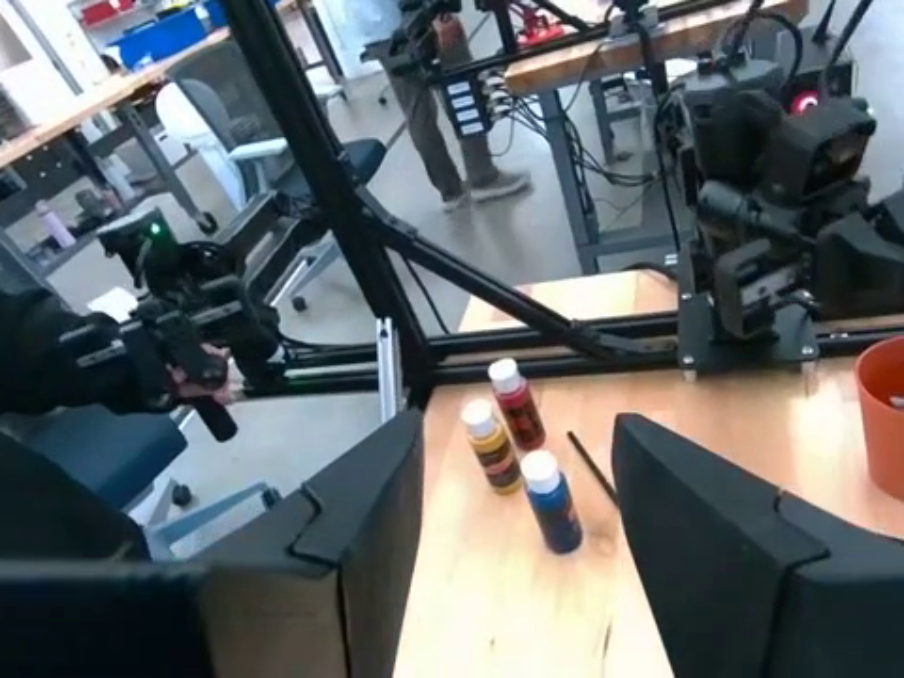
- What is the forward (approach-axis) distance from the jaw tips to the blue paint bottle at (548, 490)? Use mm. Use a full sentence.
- Along the tool axis, the blue paint bottle at (548, 490) sits beyond the tool tip by 303 millimetres.
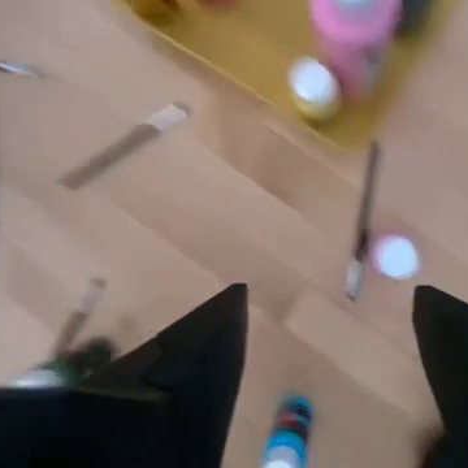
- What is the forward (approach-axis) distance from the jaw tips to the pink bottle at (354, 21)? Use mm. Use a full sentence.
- Along the tool axis, the pink bottle at (354, 21) sits beyond the tool tip by 158 millimetres.
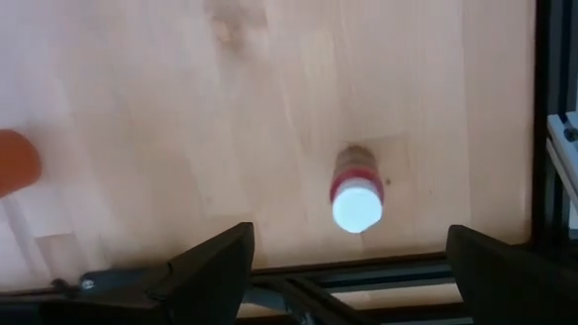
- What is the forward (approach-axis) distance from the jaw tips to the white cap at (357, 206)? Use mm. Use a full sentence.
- Along the tool axis, the white cap at (357, 206) sits beyond the tool tip by 62 millimetres.
